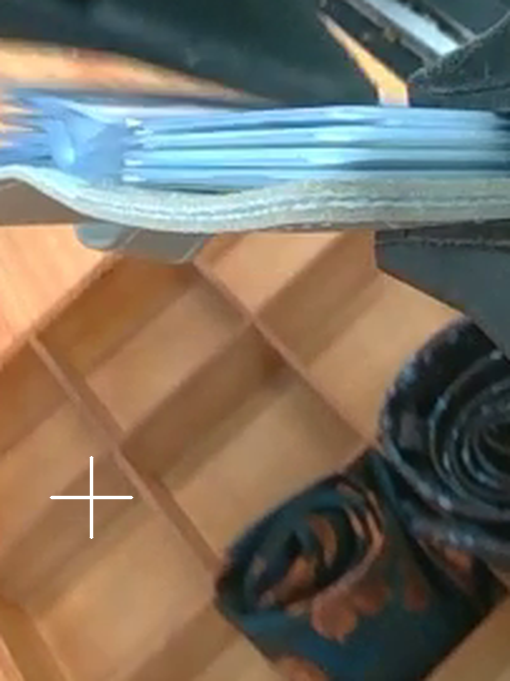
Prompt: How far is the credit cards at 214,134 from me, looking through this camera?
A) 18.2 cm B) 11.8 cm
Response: B)

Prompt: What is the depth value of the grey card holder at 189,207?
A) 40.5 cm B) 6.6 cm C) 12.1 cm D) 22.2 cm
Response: C)

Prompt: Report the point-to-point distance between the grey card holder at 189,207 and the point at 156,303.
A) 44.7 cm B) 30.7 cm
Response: A)

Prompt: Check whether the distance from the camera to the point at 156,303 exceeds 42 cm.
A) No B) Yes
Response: B)

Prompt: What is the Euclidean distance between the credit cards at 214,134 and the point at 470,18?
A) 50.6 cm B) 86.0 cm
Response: A)

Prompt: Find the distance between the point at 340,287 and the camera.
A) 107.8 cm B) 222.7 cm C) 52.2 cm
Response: C)

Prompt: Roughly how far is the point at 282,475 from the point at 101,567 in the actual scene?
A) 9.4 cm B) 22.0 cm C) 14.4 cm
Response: A)

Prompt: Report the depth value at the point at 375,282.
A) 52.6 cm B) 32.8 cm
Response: A)

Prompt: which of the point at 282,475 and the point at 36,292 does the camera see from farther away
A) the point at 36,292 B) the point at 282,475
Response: A)

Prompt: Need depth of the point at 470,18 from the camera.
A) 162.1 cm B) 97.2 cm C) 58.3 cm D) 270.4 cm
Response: C)

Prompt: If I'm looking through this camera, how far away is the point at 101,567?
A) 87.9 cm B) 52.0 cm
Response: B)

